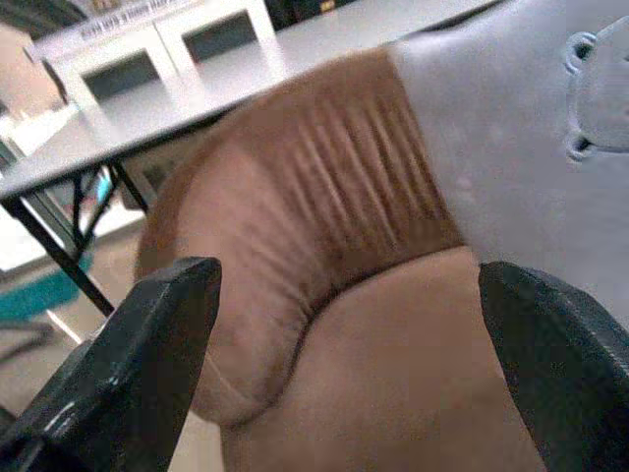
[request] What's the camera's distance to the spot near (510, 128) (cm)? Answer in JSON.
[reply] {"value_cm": 30.0}
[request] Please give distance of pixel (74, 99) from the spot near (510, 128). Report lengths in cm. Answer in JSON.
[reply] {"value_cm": 139.2}
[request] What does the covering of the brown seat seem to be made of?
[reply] It seems to be made of a soft fabric, like velvet or suede.
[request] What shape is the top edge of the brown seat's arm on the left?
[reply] It is rounded, curving smoothly over and down.
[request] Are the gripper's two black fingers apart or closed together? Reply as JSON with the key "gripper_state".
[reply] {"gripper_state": "apart"}
